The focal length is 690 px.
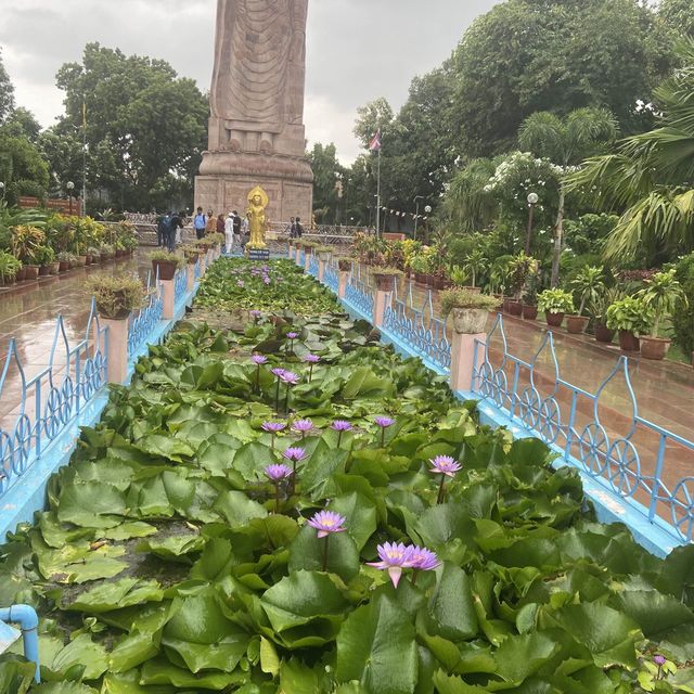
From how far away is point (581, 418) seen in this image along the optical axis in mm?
5461

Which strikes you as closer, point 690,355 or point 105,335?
point 105,335

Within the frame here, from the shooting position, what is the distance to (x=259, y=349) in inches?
257

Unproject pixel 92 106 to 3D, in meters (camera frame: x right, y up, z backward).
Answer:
(-13.87, 13.10, -37.81)

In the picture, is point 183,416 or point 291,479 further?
point 183,416

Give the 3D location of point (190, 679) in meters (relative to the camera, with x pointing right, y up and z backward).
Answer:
(-0.43, -0.91, -1.90)

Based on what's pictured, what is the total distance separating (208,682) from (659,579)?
1486mm

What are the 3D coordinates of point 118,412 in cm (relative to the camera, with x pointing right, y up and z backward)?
(-129, -37, -393)

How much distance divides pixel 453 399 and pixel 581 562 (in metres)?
2.65

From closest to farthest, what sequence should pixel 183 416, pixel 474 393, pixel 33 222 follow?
pixel 183 416, pixel 474 393, pixel 33 222

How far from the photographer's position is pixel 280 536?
246 cm

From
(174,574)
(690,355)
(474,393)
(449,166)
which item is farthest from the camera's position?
(449,166)

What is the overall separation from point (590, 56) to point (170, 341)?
21.9 metres

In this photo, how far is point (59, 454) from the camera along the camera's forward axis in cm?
321

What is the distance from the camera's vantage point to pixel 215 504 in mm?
2678

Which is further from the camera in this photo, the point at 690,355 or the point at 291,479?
the point at 690,355

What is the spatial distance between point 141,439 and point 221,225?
21.2 metres

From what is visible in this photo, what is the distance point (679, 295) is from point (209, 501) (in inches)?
301

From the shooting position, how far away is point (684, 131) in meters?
7.88

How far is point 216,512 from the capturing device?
2.83 metres

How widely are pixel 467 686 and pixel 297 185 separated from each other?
91.3 feet

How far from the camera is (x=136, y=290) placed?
4.64 m

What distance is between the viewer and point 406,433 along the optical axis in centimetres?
398
